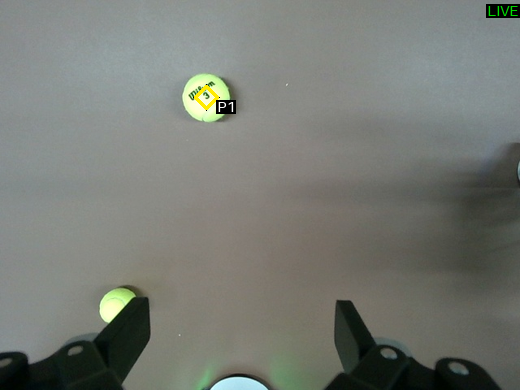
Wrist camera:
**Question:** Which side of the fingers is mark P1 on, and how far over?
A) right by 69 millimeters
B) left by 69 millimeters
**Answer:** B) left by 69 millimeters

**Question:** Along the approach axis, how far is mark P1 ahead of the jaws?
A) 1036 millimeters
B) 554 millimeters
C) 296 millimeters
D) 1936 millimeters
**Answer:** C) 296 millimeters

